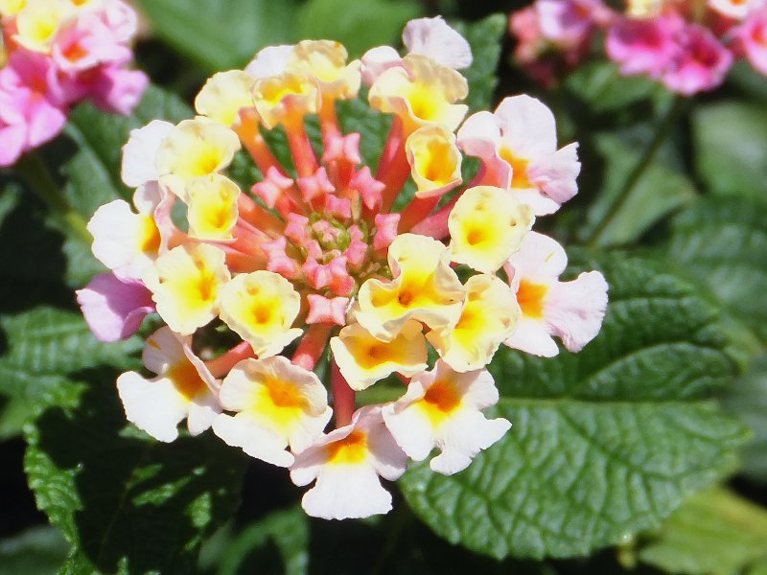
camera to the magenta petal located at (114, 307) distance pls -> Around 4.4 in
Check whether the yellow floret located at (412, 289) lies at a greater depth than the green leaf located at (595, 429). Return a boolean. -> False
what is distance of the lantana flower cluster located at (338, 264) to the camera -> Around 4.3 in
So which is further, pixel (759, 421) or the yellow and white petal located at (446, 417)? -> Pixel (759, 421)
